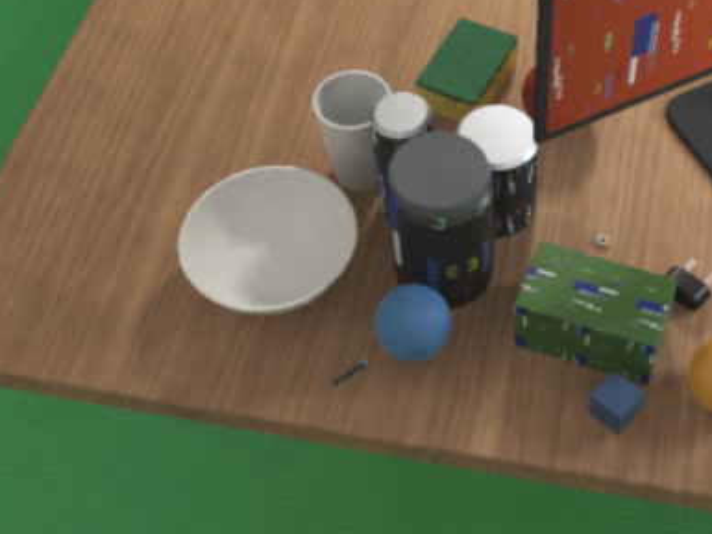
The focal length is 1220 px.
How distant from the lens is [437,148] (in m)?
0.997

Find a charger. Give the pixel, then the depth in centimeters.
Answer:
(690,287), 104.8 centimeters

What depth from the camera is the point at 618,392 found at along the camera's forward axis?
0.988 metres

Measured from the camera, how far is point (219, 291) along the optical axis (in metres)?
1.097

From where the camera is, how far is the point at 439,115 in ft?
3.979

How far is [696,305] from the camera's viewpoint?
1.045 meters

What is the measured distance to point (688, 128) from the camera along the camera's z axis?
3.815 ft

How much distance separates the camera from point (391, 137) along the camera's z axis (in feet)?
3.387

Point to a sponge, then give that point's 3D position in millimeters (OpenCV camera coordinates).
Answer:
(466, 69), at (109, -196, 1194)

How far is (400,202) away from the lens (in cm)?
98.0

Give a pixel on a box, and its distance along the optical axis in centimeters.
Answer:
[592, 311], 99.3 centimeters

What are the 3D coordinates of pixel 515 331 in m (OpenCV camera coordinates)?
(0.135, 0.055, 1.038)
